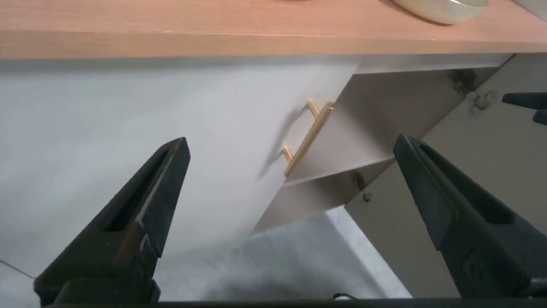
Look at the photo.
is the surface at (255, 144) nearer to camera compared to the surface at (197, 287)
yes
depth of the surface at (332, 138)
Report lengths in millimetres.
approximately 689 mm
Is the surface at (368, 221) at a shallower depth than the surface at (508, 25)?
no
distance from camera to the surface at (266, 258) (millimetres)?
approximately 886 mm
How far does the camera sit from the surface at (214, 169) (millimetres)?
approximately 343 mm
